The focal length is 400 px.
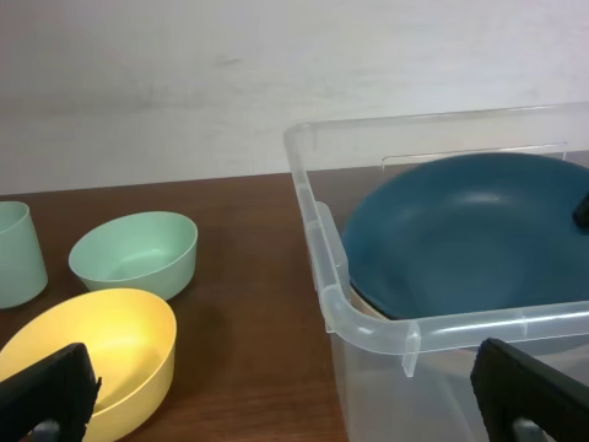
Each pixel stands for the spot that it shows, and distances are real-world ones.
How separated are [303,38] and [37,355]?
0.47 meters

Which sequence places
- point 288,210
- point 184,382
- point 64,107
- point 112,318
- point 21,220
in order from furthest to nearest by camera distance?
point 64,107 > point 288,210 > point 21,220 > point 112,318 > point 184,382

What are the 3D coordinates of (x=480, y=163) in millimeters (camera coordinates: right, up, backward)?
(166, 51, -357)

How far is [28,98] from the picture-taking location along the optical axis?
549 millimetres

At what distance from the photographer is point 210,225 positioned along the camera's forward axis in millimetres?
492

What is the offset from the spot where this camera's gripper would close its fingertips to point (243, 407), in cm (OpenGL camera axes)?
(-3.3, -9.4, -17.8)

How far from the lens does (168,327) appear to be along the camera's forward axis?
288 mm

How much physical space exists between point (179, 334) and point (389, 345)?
22.7cm

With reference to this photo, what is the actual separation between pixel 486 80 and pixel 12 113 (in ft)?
2.24

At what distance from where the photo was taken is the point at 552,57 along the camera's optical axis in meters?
0.57

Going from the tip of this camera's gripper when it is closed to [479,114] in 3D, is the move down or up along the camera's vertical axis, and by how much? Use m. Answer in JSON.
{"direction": "up", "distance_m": 0.135}

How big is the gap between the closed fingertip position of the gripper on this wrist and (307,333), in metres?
0.24

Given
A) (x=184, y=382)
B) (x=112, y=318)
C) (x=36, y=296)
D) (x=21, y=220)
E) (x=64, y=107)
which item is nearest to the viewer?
(x=184, y=382)

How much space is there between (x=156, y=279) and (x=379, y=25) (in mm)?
436

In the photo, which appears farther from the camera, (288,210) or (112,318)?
(288,210)

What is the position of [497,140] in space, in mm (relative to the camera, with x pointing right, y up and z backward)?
(200, 79, -395)

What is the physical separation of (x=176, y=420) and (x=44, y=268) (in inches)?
9.48

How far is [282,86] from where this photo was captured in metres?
0.56

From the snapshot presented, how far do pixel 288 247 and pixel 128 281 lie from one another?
0.578 feet

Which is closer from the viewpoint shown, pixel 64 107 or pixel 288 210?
pixel 288 210

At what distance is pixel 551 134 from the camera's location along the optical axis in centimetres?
39.5

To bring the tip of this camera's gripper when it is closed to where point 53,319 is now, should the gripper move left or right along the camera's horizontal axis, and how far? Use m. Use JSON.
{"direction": "left", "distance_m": 0.178}

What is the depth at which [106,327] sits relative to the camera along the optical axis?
0.32 metres

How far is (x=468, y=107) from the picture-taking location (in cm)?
60.1

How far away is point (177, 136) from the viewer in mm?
587

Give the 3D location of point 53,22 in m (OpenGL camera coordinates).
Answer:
(-0.313, 0.257, -0.508)

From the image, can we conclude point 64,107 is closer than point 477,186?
No
